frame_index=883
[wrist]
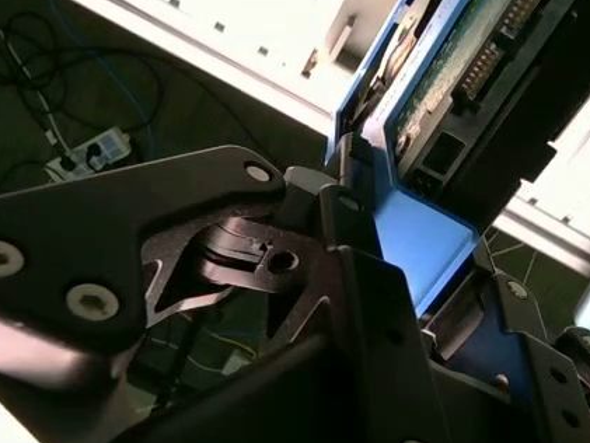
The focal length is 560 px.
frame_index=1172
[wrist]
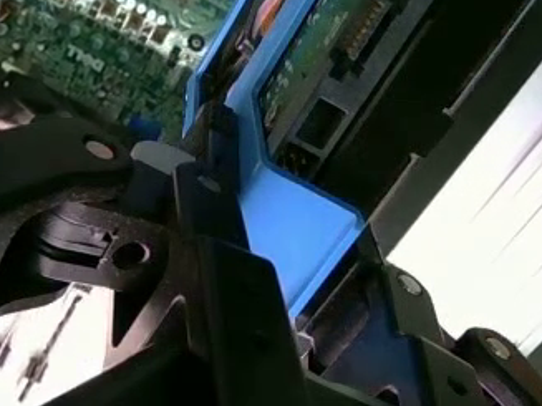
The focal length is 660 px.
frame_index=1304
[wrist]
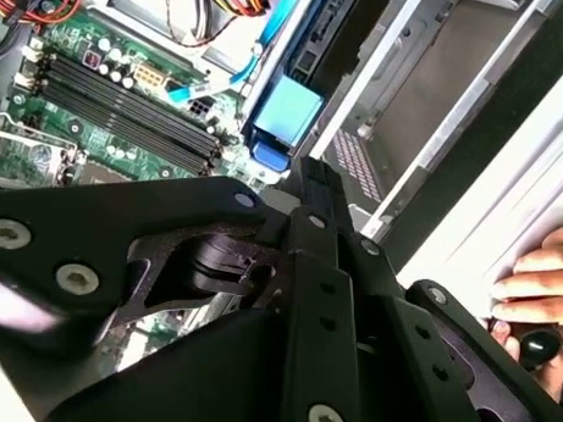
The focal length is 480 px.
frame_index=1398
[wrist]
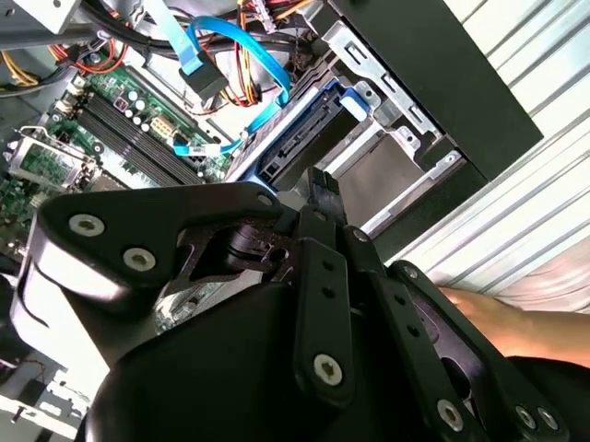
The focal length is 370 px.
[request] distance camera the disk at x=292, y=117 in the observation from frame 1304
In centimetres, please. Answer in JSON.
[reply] {"value_cm": 21.9}
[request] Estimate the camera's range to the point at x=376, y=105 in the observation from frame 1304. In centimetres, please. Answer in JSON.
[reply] {"value_cm": 37.2}
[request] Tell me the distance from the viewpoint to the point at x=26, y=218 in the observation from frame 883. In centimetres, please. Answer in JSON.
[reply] {"value_cm": 7.8}
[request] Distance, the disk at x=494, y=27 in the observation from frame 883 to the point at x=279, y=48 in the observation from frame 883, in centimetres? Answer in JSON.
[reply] {"value_cm": 36.1}
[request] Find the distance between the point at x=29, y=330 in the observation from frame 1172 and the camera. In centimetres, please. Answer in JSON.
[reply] {"value_cm": 55.1}
